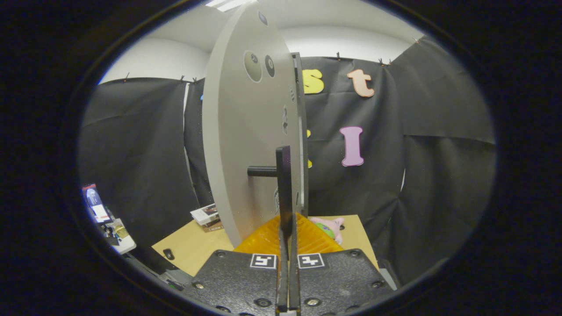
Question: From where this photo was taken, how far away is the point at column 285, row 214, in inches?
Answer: 4.7 in

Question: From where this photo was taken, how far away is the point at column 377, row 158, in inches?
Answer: 32.9 in

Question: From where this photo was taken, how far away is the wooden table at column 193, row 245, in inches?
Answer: 20.1 in

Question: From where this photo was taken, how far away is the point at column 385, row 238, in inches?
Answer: 31.5 in

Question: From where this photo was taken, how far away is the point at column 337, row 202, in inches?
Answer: 37.5 in

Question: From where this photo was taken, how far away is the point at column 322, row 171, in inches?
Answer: 37.1 in

